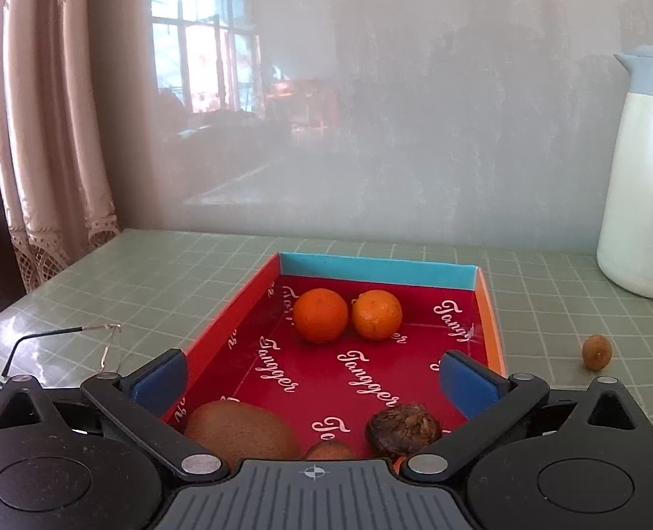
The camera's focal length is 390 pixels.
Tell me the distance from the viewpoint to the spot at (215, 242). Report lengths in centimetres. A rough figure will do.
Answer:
about 51 cm
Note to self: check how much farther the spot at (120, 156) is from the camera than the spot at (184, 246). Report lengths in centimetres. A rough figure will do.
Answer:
about 10 cm
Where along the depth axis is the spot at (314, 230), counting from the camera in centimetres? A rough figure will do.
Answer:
about 55 cm
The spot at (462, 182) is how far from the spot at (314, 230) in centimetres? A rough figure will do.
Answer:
about 22 cm
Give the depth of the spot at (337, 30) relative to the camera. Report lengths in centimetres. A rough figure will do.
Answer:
about 43 cm
